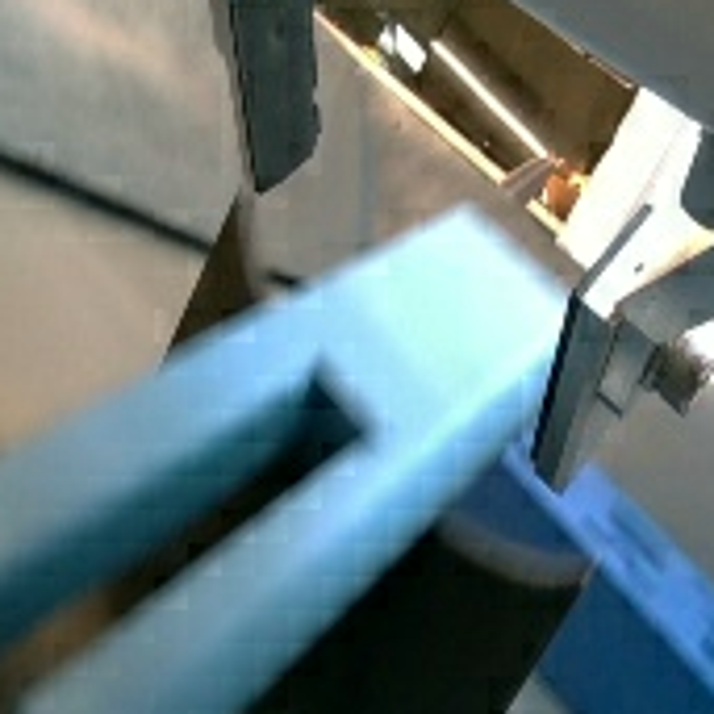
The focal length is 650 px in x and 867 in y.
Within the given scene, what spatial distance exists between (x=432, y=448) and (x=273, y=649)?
0.05 meters

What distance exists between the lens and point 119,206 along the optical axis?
0.37 meters

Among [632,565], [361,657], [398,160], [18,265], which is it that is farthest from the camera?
[398,160]

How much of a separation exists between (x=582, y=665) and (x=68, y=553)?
9.39 inches

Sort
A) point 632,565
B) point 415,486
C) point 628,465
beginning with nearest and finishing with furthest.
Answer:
point 415,486 < point 632,565 < point 628,465

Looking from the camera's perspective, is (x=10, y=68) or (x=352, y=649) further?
(x=10, y=68)

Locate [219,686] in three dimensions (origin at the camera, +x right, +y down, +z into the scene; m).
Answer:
(-0.022, 0.039, 0.102)

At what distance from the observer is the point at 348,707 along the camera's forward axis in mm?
156

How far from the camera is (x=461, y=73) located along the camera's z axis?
287.8 cm

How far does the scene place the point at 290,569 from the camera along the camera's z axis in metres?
0.11

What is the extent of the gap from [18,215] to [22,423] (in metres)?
0.13

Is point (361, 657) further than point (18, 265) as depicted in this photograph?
No

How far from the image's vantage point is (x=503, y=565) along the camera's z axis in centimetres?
14.1

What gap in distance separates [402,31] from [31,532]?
3142mm

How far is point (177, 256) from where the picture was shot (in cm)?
38.7

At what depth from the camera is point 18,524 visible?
105 millimetres

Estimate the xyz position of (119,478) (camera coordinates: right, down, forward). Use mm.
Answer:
(-42, 16, 115)

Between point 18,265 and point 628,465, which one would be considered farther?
point 628,465

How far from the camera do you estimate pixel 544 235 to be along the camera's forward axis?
1.937ft

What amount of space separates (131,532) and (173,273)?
256 millimetres

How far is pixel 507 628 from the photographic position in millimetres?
139

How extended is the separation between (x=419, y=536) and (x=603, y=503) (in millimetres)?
283

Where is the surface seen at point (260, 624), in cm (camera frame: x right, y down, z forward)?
(-1.6, 3.4, 10.7)
